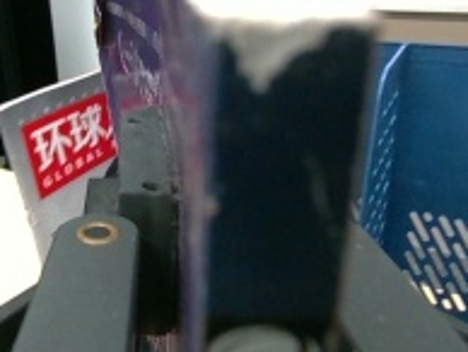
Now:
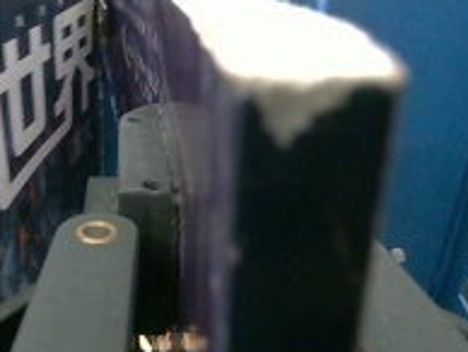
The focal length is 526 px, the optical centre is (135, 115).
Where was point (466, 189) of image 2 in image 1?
out of view
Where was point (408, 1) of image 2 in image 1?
out of view
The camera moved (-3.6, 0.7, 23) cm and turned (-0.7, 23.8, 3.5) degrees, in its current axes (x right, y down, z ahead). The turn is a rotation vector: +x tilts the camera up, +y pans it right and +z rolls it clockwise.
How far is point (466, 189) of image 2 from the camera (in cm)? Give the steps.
Match in image 1: out of view, so can't triangulate
Estimated depth ≈ 21.2 cm
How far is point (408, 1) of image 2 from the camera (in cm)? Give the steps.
Match in image 1: out of view, so can't triangulate
Estimated depth ≈ 19.4 cm
